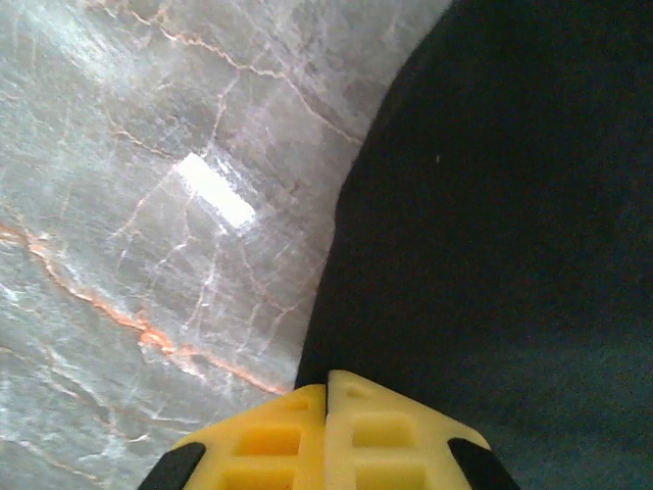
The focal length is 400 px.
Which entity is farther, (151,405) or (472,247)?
(151,405)

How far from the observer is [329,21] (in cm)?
6.8

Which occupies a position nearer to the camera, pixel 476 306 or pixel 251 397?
pixel 476 306

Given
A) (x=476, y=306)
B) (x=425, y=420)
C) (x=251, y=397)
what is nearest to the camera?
(x=425, y=420)

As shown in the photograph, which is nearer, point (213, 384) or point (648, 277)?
point (648, 277)

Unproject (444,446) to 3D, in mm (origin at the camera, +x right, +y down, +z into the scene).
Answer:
(19, 31, 62)

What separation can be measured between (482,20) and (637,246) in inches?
2.13

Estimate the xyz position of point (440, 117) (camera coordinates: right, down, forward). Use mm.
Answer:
(22, -24, 74)

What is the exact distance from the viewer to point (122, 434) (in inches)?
4.83

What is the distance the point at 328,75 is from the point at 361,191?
0.023 metres

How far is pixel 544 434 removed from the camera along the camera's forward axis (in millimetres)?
102

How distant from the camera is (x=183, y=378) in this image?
4.31 inches

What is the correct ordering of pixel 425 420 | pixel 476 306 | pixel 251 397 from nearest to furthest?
pixel 425 420, pixel 476 306, pixel 251 397

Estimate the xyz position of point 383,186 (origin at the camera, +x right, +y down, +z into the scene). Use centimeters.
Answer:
(1.2, -1.2, 8.0)

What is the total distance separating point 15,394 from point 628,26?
17.3 cm

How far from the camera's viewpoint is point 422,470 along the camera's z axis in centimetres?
5.8

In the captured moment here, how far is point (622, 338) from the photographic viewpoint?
0.088 metres

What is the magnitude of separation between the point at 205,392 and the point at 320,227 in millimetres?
61

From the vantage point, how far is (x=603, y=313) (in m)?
0.086

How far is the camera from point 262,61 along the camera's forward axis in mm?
72

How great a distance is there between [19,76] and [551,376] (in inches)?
5.20

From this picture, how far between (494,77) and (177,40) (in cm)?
5.7

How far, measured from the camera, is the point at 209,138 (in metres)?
0.080
